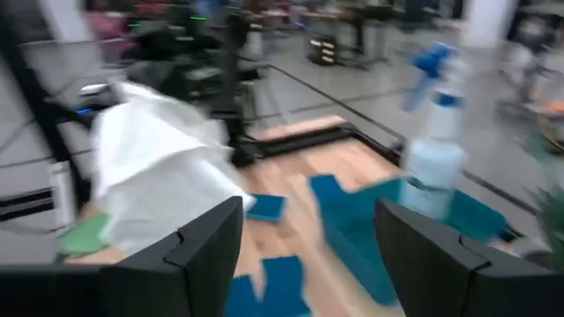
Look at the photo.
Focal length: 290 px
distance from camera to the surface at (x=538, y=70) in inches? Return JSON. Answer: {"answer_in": 121.9}
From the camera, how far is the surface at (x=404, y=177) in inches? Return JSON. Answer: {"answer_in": 20.0}
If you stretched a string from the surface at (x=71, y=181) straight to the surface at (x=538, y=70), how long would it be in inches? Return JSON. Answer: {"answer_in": 165.6}
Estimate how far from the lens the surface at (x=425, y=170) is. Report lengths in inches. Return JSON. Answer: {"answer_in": 18.2}
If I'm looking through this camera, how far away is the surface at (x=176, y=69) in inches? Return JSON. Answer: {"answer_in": 16.2}
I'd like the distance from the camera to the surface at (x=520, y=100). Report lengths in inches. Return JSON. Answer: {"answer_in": 121.9}
